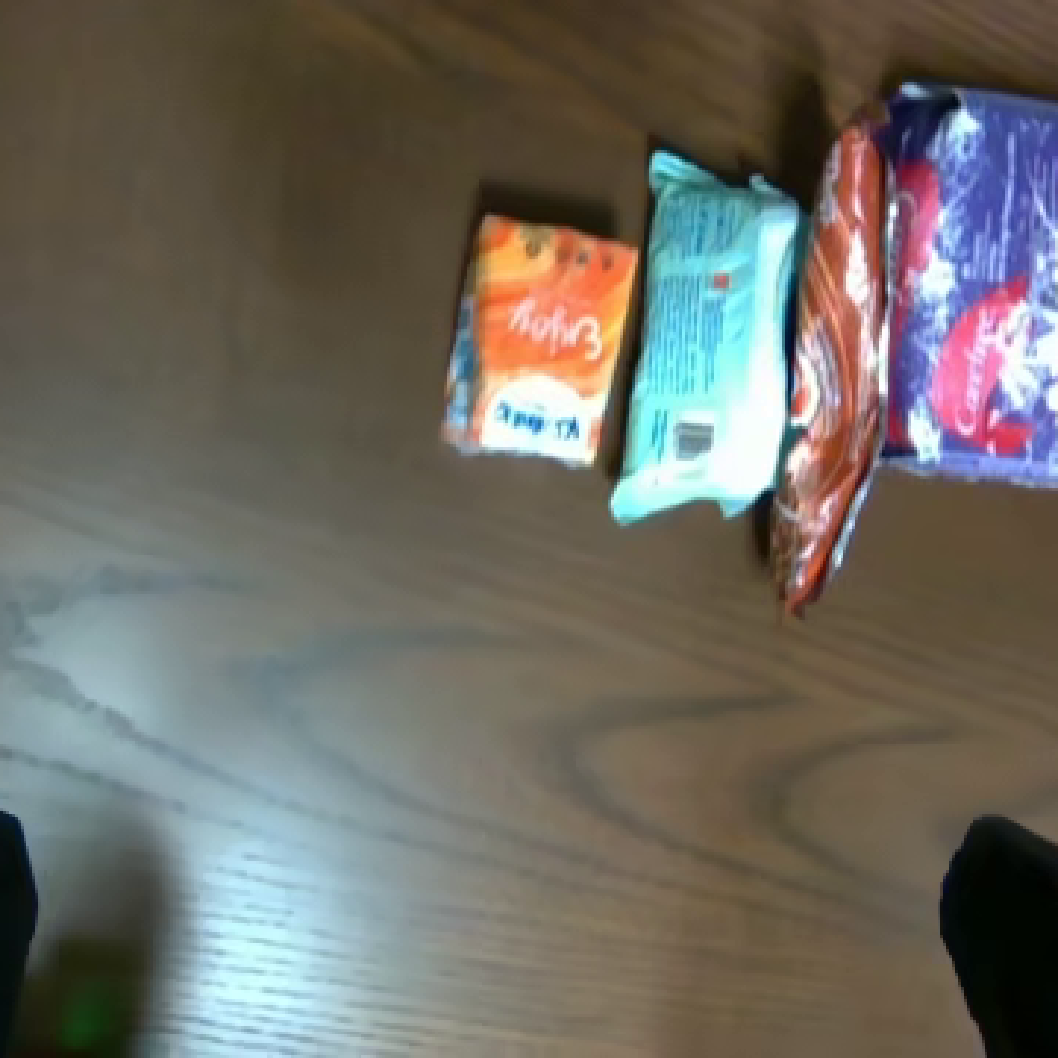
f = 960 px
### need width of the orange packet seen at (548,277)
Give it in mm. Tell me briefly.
Approximately 53 millimeters.

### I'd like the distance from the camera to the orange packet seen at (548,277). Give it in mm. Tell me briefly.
About 308 millimeters from the camera.

